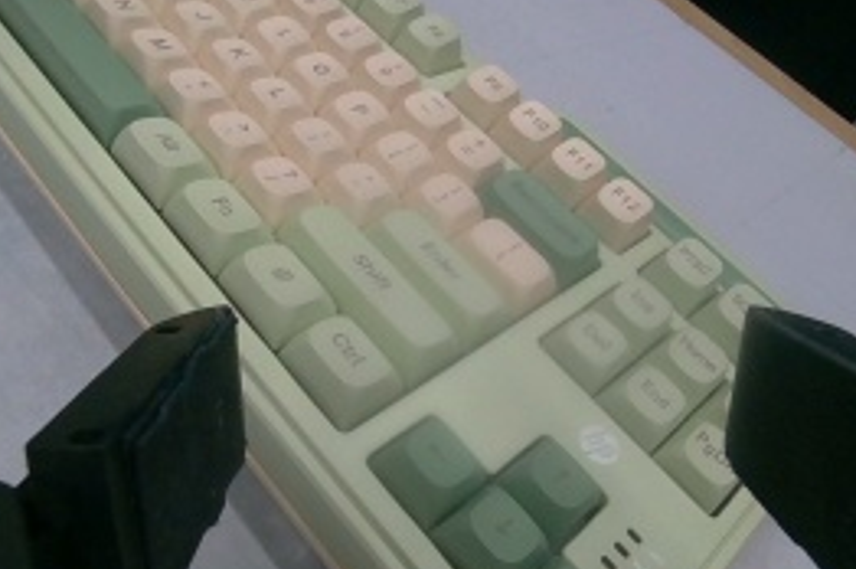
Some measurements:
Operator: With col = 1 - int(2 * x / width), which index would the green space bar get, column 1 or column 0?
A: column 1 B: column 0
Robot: A
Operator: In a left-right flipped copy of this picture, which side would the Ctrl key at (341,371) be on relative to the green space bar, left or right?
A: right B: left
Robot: B
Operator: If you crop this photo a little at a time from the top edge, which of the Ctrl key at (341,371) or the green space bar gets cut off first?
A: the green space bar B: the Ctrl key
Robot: A
